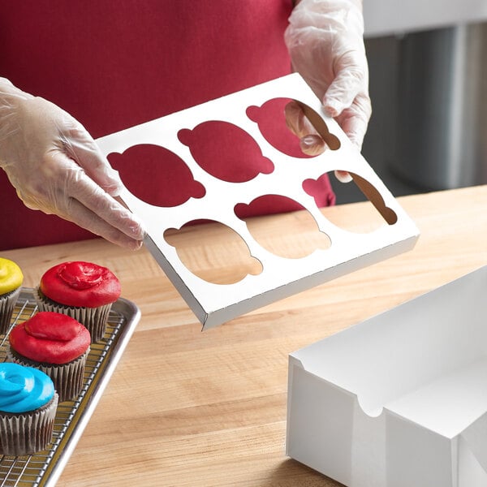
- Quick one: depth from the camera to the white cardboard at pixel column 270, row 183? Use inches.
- Approx. 40.3 inches.
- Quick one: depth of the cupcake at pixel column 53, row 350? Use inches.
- Approx. 41.2 inches.
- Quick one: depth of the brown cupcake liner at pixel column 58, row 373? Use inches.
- Approx. 41.4 inches.
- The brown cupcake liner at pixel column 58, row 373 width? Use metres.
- Approx. 0.071 metres.
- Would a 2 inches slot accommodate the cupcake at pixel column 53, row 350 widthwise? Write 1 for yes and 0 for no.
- 0
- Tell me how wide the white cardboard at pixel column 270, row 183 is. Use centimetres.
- Approx. 26.7 centimetres.
